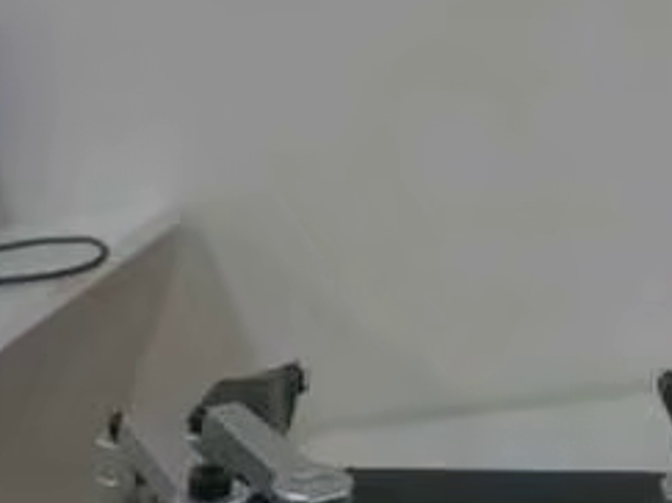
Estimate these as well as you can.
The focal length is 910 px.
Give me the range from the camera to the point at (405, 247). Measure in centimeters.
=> 71.2
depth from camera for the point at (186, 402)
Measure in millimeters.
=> 796
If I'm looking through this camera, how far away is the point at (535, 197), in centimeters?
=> 67.6
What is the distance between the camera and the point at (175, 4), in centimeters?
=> 70.7
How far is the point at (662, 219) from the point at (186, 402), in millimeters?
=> 417
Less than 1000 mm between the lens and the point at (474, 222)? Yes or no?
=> Yes.
